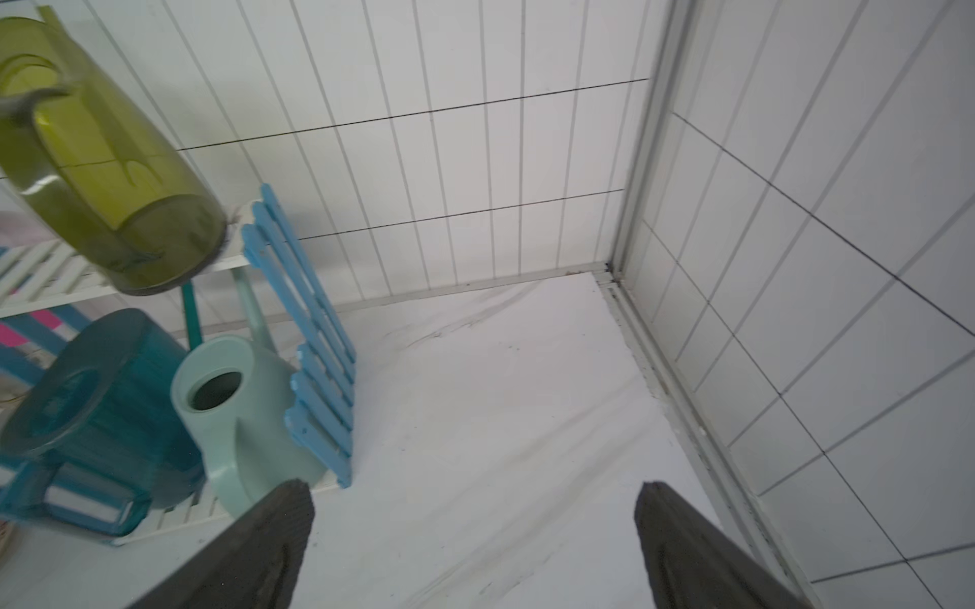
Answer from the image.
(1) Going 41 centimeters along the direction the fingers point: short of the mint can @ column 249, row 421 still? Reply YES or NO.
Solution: NO
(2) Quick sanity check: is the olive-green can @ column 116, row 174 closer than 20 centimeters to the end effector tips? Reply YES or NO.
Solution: NO
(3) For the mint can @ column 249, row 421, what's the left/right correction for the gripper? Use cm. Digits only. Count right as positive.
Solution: -22.7
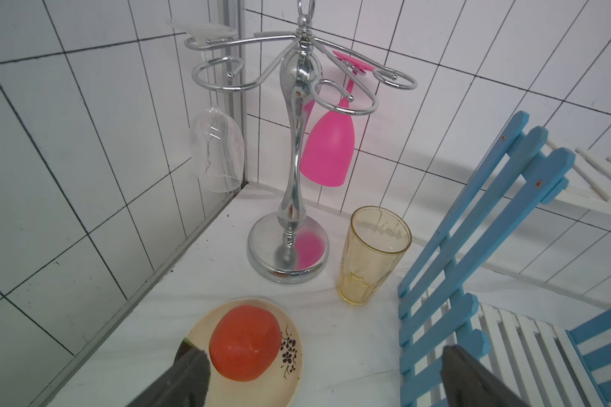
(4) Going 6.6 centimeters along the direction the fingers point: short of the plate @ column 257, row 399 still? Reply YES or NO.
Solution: YES
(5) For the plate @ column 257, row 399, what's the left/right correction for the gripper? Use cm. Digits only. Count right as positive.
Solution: -6.5
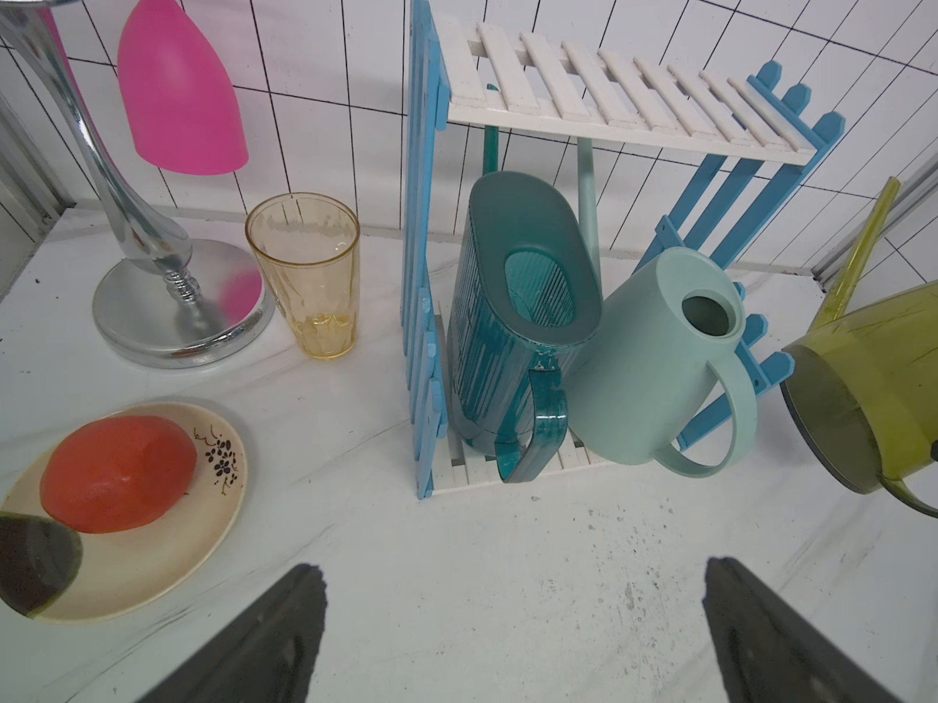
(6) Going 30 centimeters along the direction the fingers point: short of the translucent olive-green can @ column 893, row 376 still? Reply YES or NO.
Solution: NO
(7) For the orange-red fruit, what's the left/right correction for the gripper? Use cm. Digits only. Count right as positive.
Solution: -25.2
